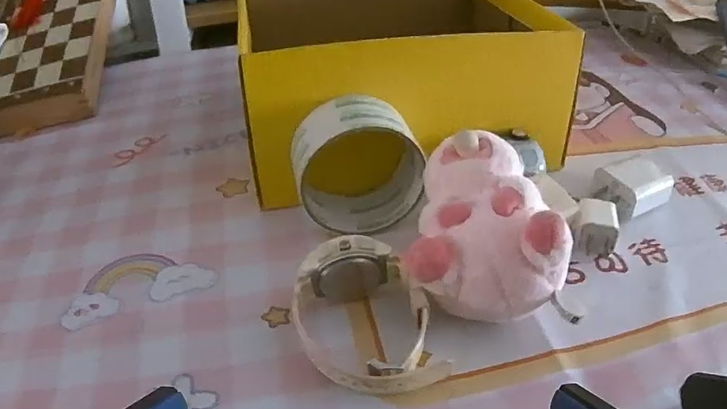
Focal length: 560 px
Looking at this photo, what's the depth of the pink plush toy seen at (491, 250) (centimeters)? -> 27.1 cm or so.
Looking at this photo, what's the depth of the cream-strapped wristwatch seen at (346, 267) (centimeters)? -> 29.8 cm or so.
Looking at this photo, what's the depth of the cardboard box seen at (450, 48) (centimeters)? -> 34.1 cm or so.
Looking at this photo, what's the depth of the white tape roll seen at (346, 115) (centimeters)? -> 32.7 cm or so.
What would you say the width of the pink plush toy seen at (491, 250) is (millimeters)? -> About 79 mm across.
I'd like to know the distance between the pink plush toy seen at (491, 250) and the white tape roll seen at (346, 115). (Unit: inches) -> 4.9 in
